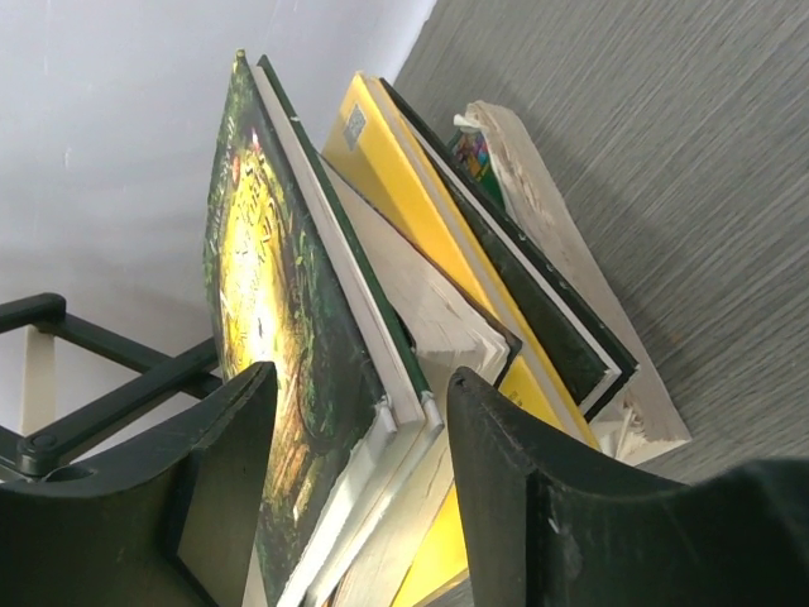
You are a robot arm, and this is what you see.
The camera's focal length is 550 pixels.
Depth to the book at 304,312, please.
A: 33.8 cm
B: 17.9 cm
B: 17.9 cm
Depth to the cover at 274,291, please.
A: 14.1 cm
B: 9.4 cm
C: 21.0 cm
C: 21.0 cm
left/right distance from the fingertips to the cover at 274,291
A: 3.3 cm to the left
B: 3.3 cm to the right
A: 3.3 cm to the left
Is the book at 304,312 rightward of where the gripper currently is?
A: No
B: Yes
A: No
